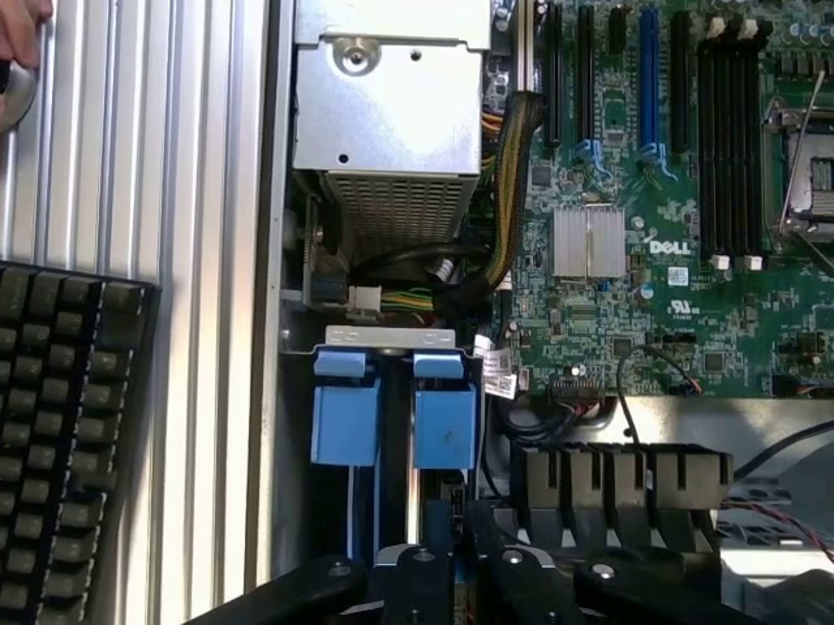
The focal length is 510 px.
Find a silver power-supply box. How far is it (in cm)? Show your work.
Pixel: (388, 68)
Edge pixels: (297, 127), (480, 131)
Span in pixels = √((480 - 297)² + (131 - 127)²) = 183 px
Actual span ≈ 6.1 cm
Depth = focal length × actual span / span in pixels = 510 × 6.1 / 183 = 17.0 cm
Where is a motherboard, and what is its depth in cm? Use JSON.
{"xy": [665, 240], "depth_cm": 31.7}
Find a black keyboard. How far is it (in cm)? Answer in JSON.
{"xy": [73, 328], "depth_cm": 29.0}
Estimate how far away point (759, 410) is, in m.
0.325
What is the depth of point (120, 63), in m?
0.337
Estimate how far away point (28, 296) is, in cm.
29.2
